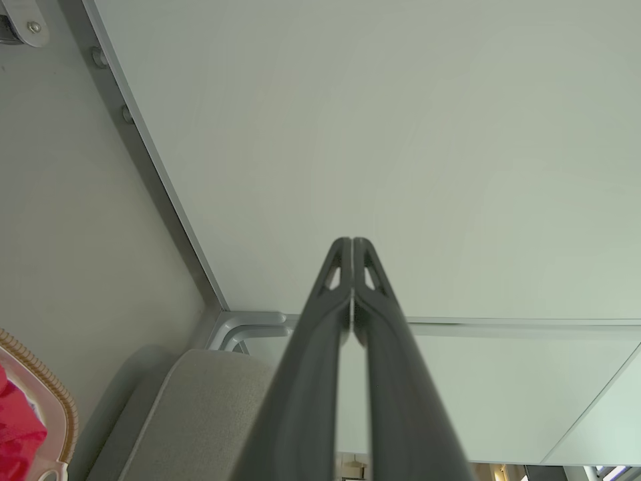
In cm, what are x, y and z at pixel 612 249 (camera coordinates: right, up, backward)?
(59.8, -2.0, -61.4)

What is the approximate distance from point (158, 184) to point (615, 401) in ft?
4.726

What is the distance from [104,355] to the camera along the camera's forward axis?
2.044ft

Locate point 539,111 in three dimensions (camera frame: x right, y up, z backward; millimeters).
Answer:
(348, 205, -481)

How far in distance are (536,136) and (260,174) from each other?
1.630 feet

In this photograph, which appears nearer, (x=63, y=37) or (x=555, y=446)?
(x=63, y=37)

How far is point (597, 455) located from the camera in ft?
3.674

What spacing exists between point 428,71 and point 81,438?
832 mm

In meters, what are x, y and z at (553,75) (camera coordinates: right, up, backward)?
(0.349, 0.248, -0.447)

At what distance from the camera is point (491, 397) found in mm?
1017

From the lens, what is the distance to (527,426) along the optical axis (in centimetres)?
109.6

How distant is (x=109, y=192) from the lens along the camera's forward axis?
25.00 inches

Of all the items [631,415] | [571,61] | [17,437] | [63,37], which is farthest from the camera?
[631,415]

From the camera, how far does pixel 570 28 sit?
40.6 centimetres

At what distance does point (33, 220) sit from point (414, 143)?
0.615 meters

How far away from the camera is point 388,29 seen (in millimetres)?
457

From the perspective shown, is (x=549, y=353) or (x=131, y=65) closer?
(x=131, y=65)

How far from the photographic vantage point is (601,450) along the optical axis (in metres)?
1.103

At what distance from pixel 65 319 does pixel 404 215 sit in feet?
2.051

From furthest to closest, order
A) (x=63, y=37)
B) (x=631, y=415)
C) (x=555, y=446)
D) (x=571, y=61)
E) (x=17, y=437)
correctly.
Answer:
1. (x=555, y=446)
2. (x=631, y=415)
3. (x=63, y=37)
4. (x=571, y=61)
5. (x=17, y=437)

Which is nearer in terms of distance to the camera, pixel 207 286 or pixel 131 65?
pixel 131 65

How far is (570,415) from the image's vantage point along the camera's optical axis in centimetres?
102.1

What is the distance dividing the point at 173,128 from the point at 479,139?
0.549 metres
